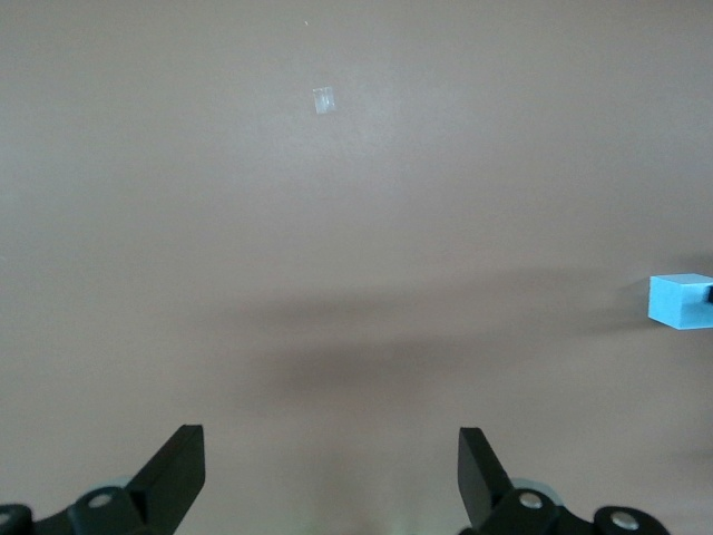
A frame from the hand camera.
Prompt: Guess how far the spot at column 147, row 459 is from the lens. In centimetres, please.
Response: 63.1cm

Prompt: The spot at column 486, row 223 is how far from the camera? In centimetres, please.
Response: 57.1cm

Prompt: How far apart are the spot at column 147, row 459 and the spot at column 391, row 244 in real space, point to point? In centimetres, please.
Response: 47.6cm

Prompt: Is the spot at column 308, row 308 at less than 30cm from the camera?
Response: no

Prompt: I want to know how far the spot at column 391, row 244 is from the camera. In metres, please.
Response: 0.575m

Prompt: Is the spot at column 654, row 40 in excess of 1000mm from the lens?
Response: no

